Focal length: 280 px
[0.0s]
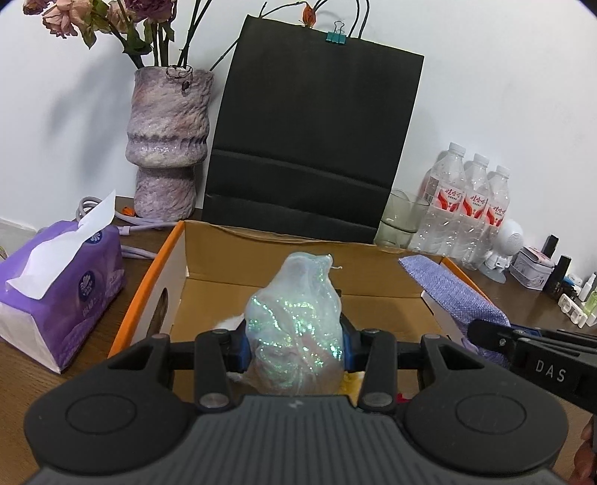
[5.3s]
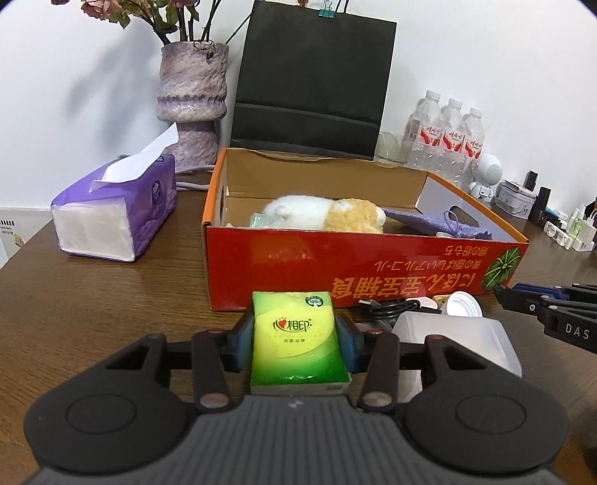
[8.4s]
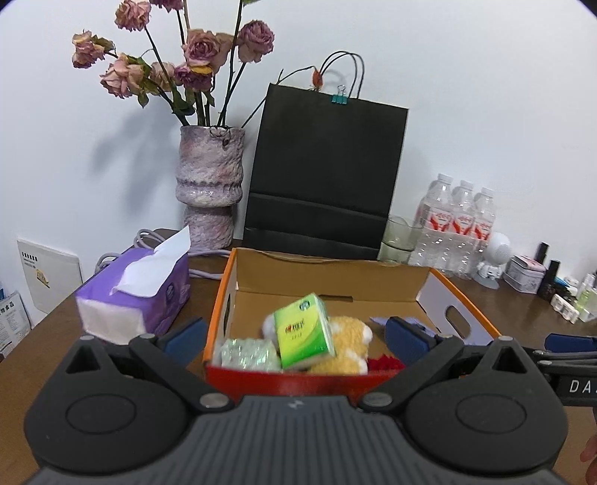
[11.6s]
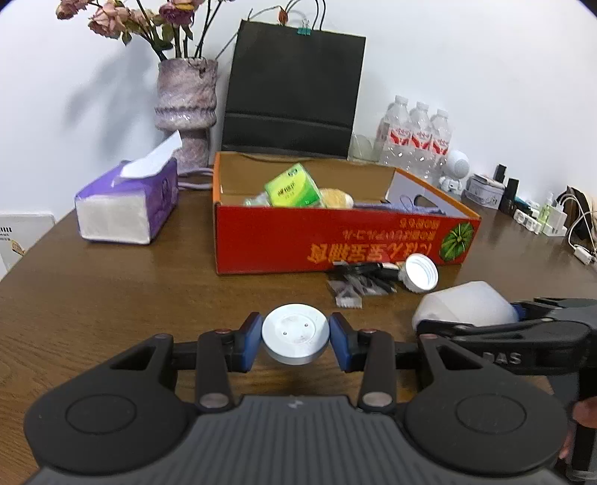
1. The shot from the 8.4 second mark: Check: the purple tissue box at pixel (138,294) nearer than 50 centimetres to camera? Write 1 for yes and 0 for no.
1
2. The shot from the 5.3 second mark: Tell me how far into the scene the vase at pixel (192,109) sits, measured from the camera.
Maybe 39.9 centimetres.
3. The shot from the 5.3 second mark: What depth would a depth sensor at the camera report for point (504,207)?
The depth is 60.0 centimetres.
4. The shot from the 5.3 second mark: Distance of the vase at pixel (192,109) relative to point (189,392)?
I get 42.6 centimetres.
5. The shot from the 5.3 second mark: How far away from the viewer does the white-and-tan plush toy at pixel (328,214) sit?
Depth: 25.0 centimetres.
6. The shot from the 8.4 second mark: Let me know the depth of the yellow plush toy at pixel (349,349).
Around 25.2 centimetres.
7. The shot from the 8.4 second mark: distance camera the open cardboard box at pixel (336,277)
About 42.1 centimetres.
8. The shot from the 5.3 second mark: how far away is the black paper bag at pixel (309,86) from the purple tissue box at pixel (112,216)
Roughly 36.5 centimetres.
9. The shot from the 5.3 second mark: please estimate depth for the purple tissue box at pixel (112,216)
20.2 centimetres, roughly.
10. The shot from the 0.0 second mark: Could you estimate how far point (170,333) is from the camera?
22.5 centimetres or so.
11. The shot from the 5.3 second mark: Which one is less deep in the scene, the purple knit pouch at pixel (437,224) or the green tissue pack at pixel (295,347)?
Pretty sure it's the green tissue pack.
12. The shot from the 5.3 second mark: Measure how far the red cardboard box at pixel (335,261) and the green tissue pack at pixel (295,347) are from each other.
About 7.2 centimetres apart.
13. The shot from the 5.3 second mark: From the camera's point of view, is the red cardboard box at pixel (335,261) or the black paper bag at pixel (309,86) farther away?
The black paper bag, I'd say.
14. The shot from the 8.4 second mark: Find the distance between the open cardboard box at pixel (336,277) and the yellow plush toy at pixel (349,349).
~17.8 centimetres
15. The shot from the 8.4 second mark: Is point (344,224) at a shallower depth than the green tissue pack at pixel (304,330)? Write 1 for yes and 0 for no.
0
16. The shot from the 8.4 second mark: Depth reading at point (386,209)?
About 47.2 centimetres.
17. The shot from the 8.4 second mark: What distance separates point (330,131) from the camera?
44.5 centimetres.
